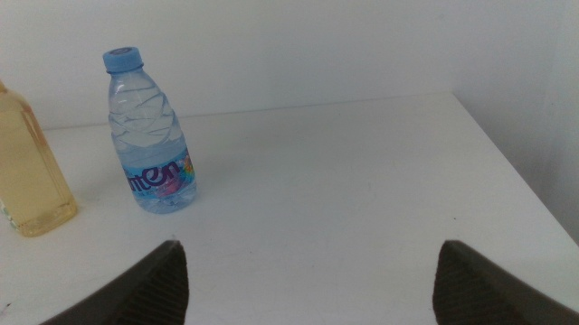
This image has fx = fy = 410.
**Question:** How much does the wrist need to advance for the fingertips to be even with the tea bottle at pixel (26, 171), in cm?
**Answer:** Around 26.3 cm

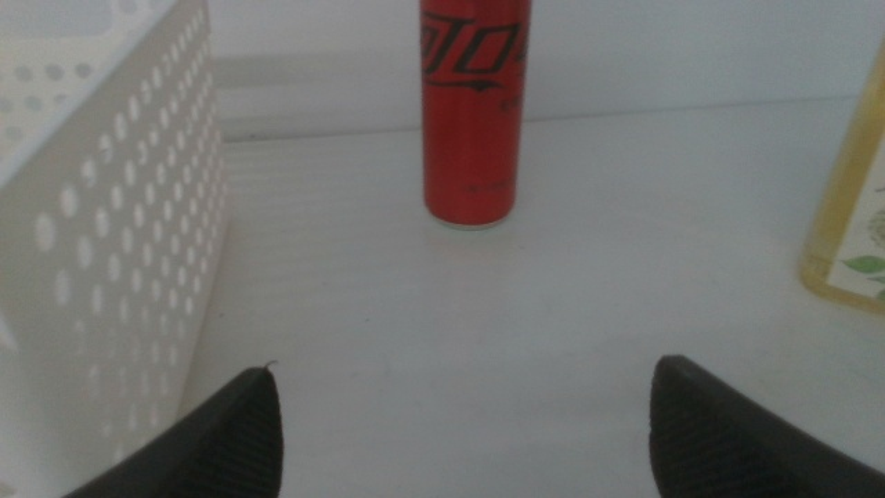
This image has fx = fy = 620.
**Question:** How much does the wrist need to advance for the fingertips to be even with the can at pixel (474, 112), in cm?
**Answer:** Around 22.0 cm

